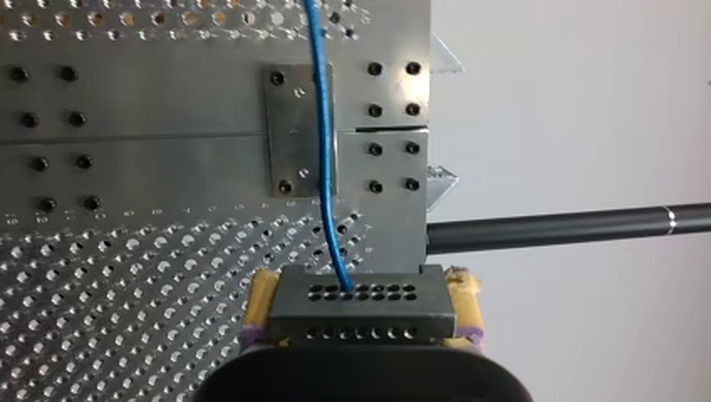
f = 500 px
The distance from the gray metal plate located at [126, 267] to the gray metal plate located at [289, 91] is 18 cm.
